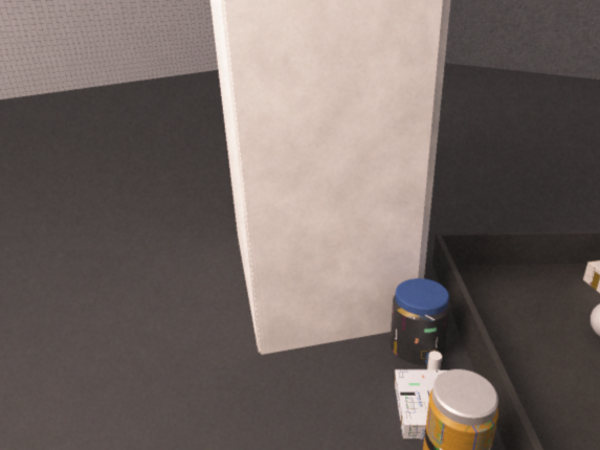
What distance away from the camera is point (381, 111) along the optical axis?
0.618 m

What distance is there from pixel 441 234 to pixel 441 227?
0.645 ft

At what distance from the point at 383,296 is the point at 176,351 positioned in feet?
1.177

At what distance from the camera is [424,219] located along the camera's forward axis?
717 mm

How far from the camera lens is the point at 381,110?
2.025 ft

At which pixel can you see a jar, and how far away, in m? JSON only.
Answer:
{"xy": [419, 319], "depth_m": 0.680}

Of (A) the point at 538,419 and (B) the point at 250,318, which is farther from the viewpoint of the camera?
(B) the point at 250,318

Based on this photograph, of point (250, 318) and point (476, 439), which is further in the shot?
point (250, 318)

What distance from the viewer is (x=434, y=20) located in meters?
0.579

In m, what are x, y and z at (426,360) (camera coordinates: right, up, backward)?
(0.197, -0.211, -0.713)

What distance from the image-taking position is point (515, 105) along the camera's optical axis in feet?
7.283

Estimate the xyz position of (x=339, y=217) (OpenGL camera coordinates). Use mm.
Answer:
(58, 11, -677)

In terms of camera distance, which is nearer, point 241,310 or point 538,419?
point 538,419

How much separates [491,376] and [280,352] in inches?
12.81

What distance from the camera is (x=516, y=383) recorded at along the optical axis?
67.8 cm

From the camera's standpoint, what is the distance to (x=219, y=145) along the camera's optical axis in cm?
181.0

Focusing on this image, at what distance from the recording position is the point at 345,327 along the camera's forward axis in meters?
0.772

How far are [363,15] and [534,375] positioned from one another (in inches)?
22.49
